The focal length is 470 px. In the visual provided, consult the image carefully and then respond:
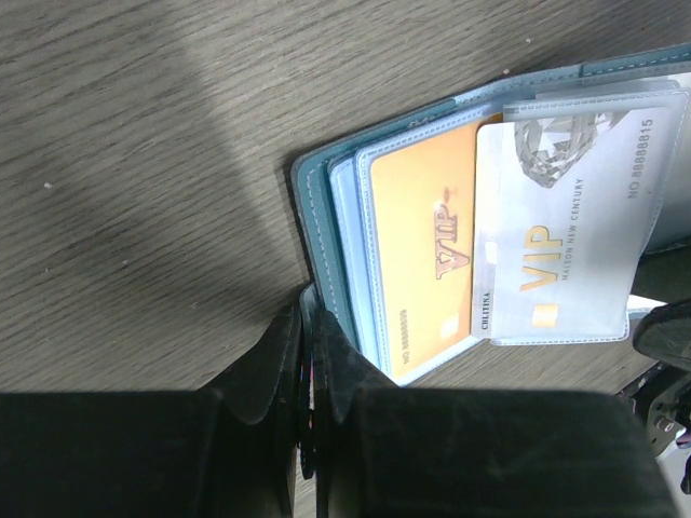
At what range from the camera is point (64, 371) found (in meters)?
0.121

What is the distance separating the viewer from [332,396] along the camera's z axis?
0.077 metres

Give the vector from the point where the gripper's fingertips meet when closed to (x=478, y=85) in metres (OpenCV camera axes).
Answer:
(0.056, -0.074, 0.002)

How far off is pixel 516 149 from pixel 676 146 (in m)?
0.045

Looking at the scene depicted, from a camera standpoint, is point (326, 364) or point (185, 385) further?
point (185, 385)

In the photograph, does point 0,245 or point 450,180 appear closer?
point 0,245

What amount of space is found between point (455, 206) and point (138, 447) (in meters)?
0.134

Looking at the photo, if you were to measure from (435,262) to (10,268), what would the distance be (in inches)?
4.77

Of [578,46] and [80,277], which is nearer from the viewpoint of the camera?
[80,277]

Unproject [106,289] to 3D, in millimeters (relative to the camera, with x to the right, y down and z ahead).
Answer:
(-63, 8, 117)

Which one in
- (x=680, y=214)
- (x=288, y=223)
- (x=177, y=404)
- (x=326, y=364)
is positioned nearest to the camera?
(x=177, y=404)

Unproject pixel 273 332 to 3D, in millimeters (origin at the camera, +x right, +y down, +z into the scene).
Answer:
(-18, 18, 115)

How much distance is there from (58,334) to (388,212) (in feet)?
0.316

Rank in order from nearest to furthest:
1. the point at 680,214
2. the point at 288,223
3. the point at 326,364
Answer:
the point at 326,364 < the point at 288,223 < the point at 680,214

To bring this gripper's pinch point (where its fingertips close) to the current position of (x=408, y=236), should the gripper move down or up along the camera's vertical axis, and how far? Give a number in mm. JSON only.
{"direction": "up", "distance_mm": 26}

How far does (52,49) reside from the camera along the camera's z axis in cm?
9.2

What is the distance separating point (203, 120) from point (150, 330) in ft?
0.198

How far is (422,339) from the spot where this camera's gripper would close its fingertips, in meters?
0.048

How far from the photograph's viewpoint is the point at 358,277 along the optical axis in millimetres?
144

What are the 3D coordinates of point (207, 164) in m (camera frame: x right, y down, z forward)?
(-0.036, -0.024, 0.118)

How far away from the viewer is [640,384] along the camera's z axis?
1.041ft

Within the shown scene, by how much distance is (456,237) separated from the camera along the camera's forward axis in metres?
0.158

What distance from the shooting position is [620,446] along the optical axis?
0.108ft

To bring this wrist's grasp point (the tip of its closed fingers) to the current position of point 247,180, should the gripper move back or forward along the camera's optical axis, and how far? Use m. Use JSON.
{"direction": "back", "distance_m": 0.024}

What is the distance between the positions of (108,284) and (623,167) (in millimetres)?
154

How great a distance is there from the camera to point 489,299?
178 millimetres

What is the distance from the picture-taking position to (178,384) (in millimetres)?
141
